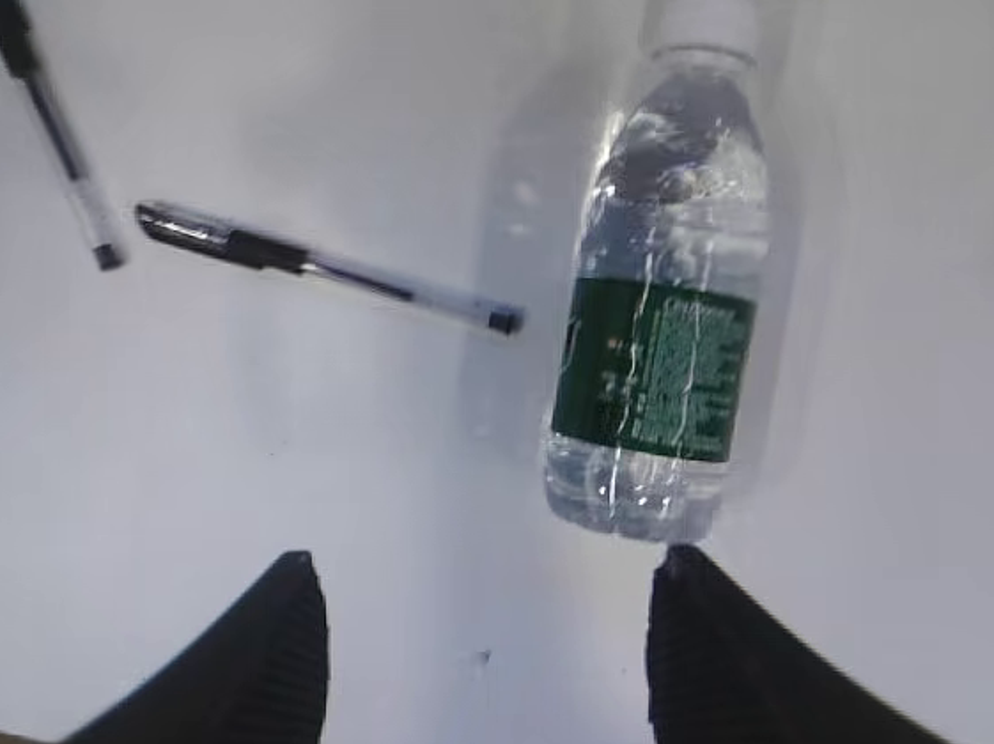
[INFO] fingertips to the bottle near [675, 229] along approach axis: 162 millimetres
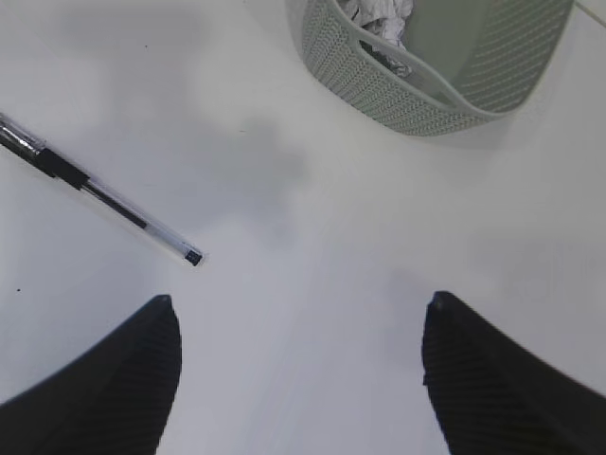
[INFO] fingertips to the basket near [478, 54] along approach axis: 294 millimetres
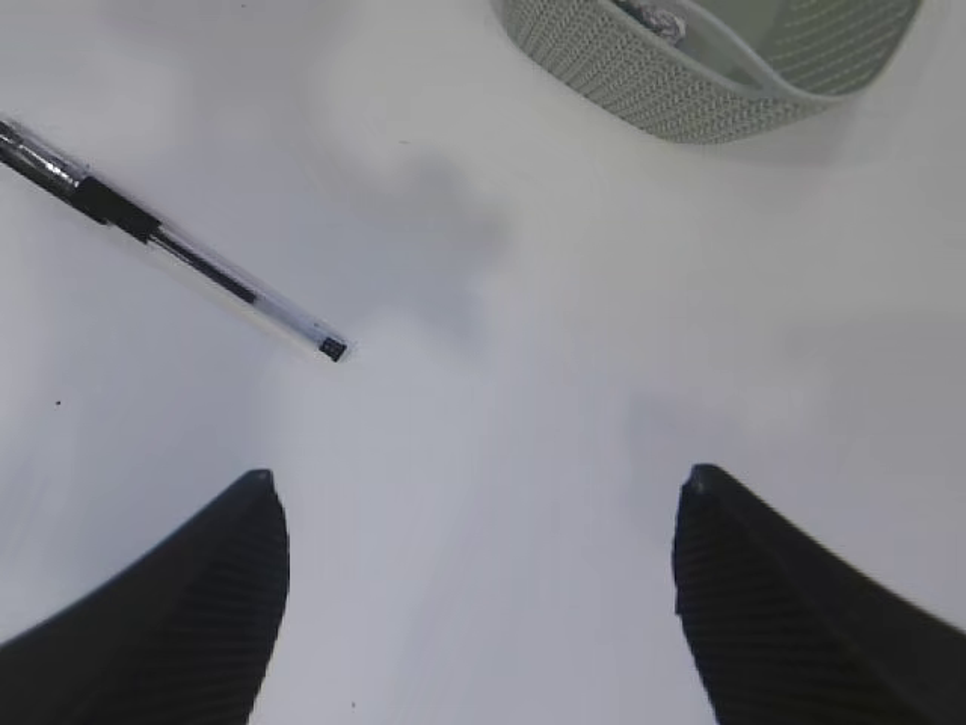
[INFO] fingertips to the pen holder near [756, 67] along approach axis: 160 millimetres
